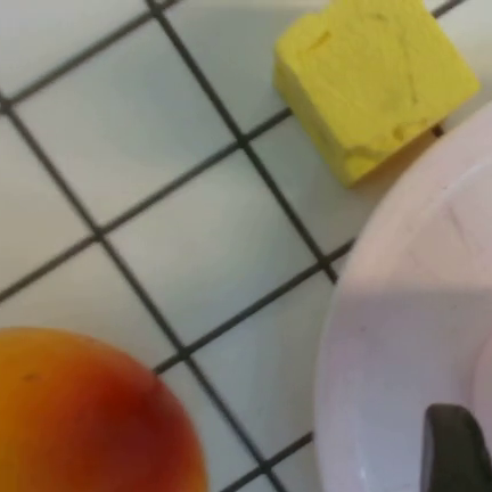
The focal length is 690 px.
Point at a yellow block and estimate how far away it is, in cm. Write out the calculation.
Pixel: (374, 80)
Endpoints: (299, 121), (438, 23)
Size in the image = √((438 − 299)² + (121 − 23)²) = 170 px
True size ≈ 5.1 cm
Depth = focal length × true size / size in the image = 690 × 5.1 / 170 = 20.7 cm
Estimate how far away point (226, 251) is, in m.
0.232
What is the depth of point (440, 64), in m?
0.202
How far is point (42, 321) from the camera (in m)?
0.226
